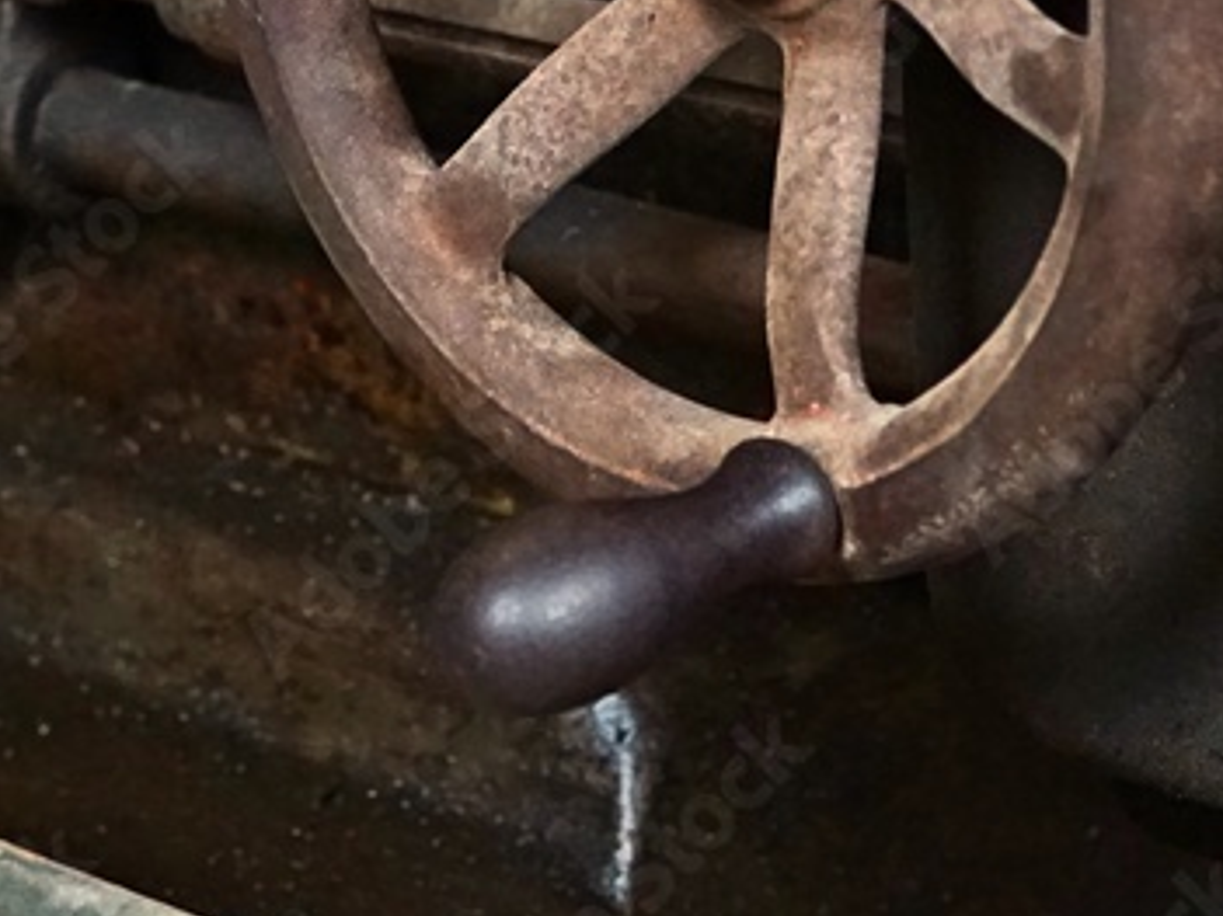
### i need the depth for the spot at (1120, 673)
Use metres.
1.38 metres or so.

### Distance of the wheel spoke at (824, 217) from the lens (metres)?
Around 1.30 metres.

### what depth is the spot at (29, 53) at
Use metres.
1.72 metres or so.

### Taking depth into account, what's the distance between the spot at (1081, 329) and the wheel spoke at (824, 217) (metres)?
That's roughly 0.08 metres.

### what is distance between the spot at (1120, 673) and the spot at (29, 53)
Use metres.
My estimate is 0.44 metres.

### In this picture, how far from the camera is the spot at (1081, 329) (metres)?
Approximately 1.23 metres.

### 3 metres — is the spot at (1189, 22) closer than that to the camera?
yep

